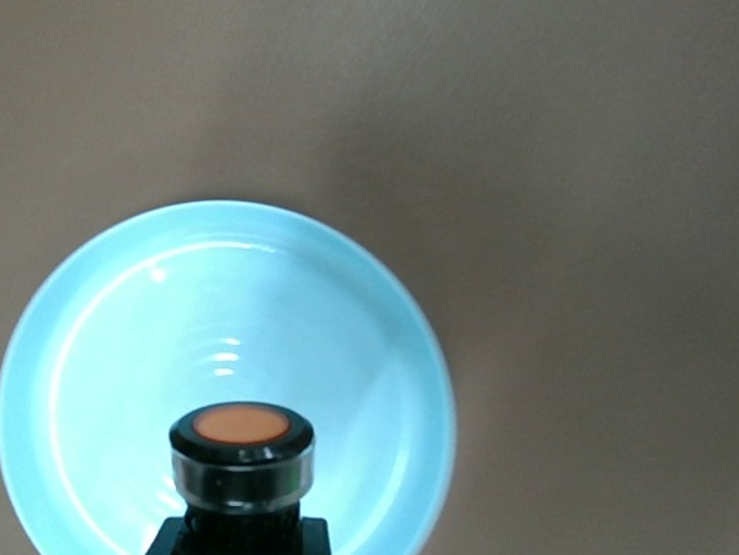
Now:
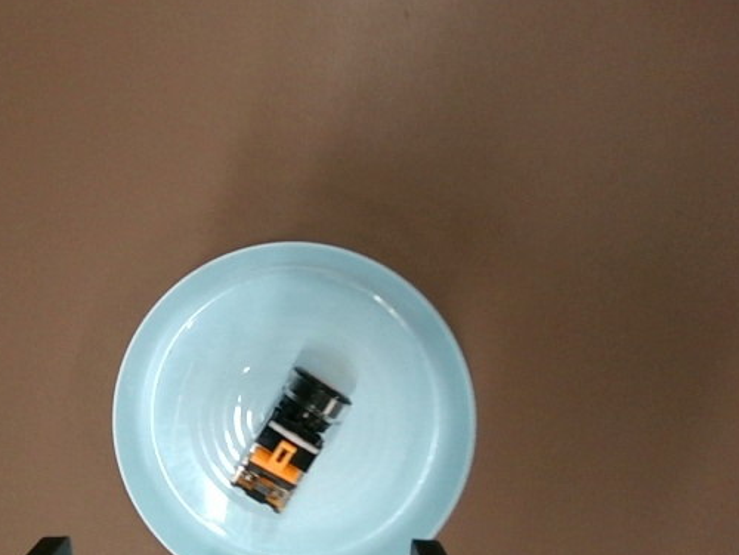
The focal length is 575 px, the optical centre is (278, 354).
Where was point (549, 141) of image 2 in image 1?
[576, 99]
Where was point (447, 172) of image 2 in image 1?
[445, 128]
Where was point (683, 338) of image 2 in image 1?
[716, 360]
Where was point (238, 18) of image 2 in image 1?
out of view
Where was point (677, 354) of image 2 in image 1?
[706, 379]
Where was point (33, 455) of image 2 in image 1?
out of view
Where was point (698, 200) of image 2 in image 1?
out of view
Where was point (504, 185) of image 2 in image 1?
[516, 152]
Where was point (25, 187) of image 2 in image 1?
out of view
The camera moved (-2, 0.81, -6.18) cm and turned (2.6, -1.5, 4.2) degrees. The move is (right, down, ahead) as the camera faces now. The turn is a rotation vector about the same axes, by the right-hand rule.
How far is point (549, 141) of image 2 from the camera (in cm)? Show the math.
In image 1: (576, 99)
Lens distortion: small
Corrected for the turn = (576, 99) rotated by (-2.6, 1.5, -4.2) degrees = (571, 105)
Shift in y = 105 - 141 = -36 px
Pixels from centre = 105 - 354 = -249 px
Depth = (focal length * move down - pixels from centre * move ahead) / shift = (575 * 0.81 - (-249) * (-6.18)) / (-36) = (465.75 - 1538.82) / (-36) = -1073.07 / (-36) = 29.8 cm
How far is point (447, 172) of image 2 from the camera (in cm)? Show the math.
In image 1: (445, 128)
Lens distortion: small
Corrected for the turn = (445, 128) rotated by (-2.6, 1.5, -4.2) degrees = (442, 144)
Shift in y = 144 - 172 = -28 px
Pixels from centre = 144 - 354 = -210 px
Depth = (focal length * move down - pixels from centre * move ahead) / shift = (575 * 0.81 - (-210) * (-6.18)) / (-28) = (465.75 - 1297.8) / (-28) = -832.05 / (-28) = 29.7 cm
